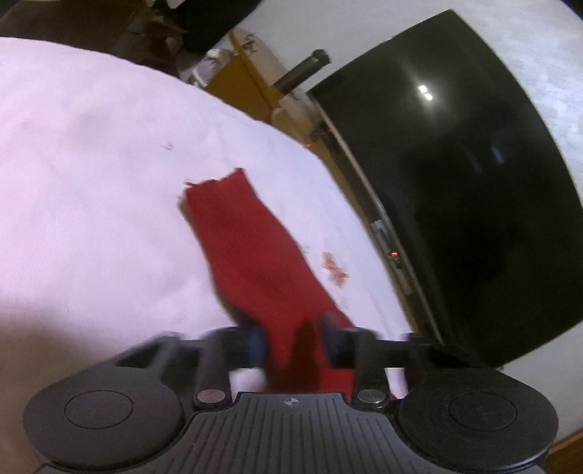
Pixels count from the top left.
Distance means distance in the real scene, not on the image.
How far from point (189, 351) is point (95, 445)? 51 millimeters
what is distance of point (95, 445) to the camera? 34 millimeters
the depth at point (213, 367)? 75 millimeters
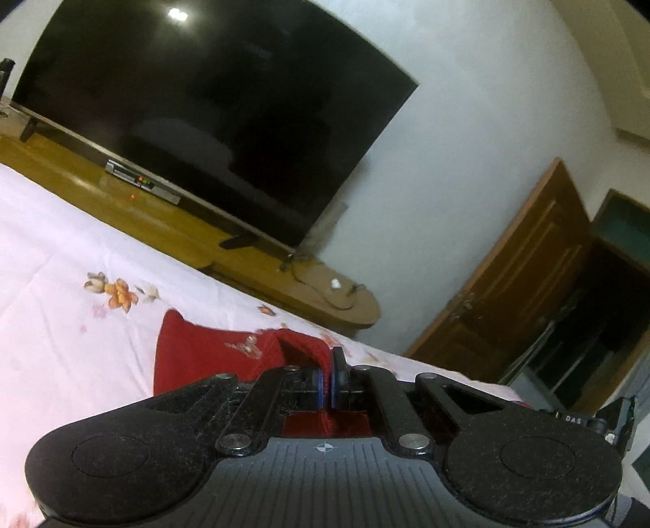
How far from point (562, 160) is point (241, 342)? 1837 millimeters
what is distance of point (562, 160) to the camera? 1225 millimeters
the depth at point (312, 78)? 721 millimeters
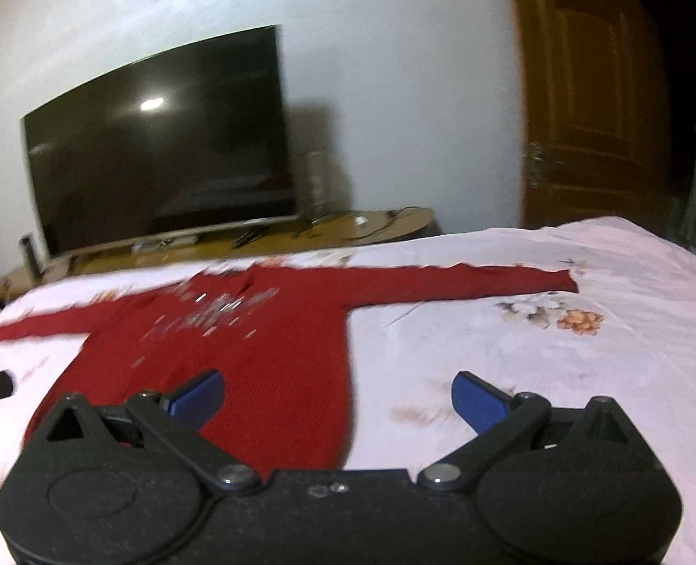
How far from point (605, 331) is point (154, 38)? 1796 millimeters
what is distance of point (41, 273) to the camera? 1102 millimeters
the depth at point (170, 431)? 67 millimeters
